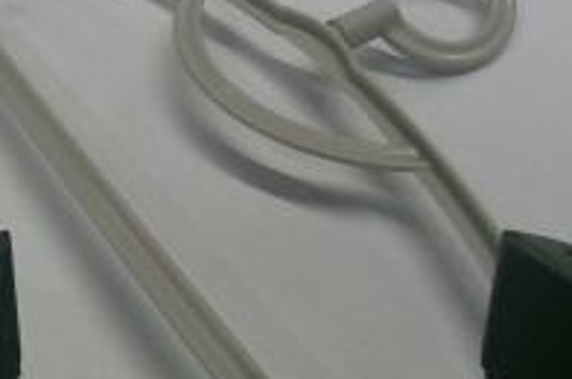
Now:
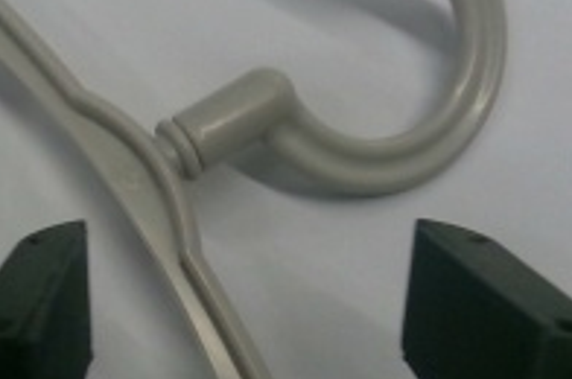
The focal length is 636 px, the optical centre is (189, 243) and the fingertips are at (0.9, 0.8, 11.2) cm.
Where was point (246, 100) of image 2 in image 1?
[375, 12]
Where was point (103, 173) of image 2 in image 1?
[293, 62]
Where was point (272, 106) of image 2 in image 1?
[389, 16]
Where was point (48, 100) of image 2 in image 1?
[261, 18]
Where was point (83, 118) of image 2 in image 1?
[282, 23]
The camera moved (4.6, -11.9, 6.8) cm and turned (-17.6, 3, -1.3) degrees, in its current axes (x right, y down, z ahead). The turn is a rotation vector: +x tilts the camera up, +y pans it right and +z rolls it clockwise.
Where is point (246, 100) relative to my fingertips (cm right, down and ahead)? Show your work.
Same point in image 1: (375, 12)
Lens distortion: small
Corrected for the turn = (375, 12) rotated by (17.6, -3, 1.3) degrees = (378, -235)
Parallax in y = -235 - 100 = -335 px
Pixels from centre = -235 - 243 = -478 px
Depth = (focal length * move down - pixels from centre * move ahead) / parallax = (636 * (-11.9) - (-478) * 6.8) / (-335) = (-7568.4 - (-3250.4)) / (-335) = -4318 / (-335) = 12.9 cm
Right of the camera = (x - centre x) * depth / focal length = (246 - 189) * 12.9 / 636 = 1.2 cm
Down from the camera = (y - centre y) * depth / focal length = (100 - 243) * 12.9 / 636 = -2.9 cm
Offset = (right, down, depth) - fingertips = (1.2, -2.9, 12.9) - (0.9, 0.8, 11.2) = (0.3, -3.7, 1.7) cm
Would the fingertips close on that exact spot? no
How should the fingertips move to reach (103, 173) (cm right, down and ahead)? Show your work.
Same point in image 1: (293, 62)
Lens distortion: small
Corrected for the turn = (293, 62) rotated by (17.6, -3, 1.3) degrees = (279, -173)
Parallax in y = -173 - 173 = -346 px
Pixels from centre = -173 - 243 = -416 px
Depth = (focal length * move down - pixels from centre * move ahead) / parallax = (636 * (-11.9) - (-416) * 6.8) / (-346) = (-7568.4 - (-2828.8)) / (-346) = -4739.6 / (-346) = 13.7 cm
Right of the camera = (x - centre x) * depth / focal length = (103 - 189) * 13.7 / 636 = -1.9 cm
Down from the camera = (y - centre y) * depth / focal length = (173 - 243) * 13.7 / 636 = -1.5 cm
Offset = (right, down, depth) - fingertips = (-1.9, -1.5, 13.7) - (0.9, 0.8, 11.2) = (-2.8, -2.3, 2.5) cm
Would the fingertips close on that exact spot? no
